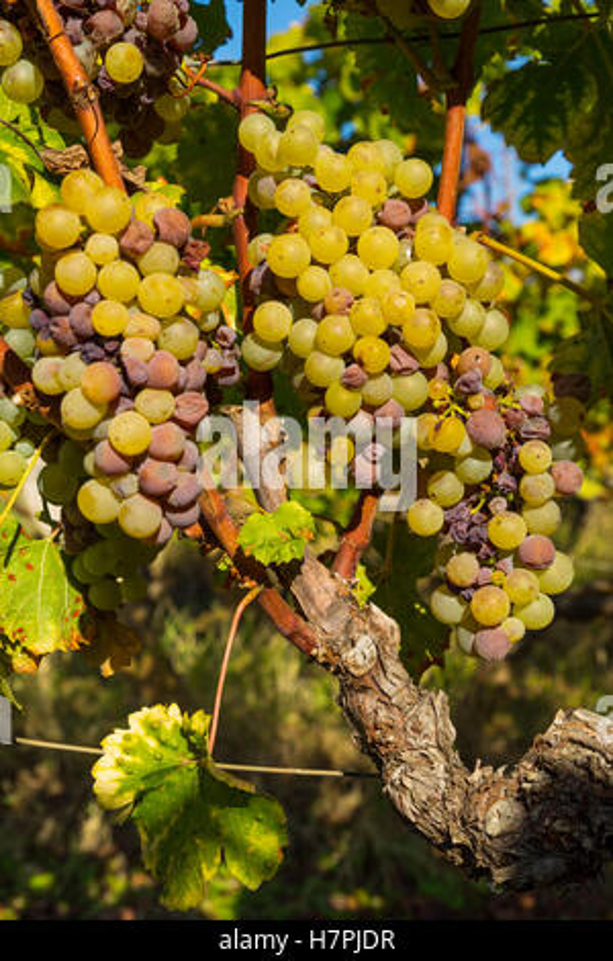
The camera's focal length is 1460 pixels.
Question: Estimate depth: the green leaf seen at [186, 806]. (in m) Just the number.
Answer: 0.516

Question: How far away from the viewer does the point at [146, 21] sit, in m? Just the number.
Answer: 0.467

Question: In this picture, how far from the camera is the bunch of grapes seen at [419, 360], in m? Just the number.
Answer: 0.489

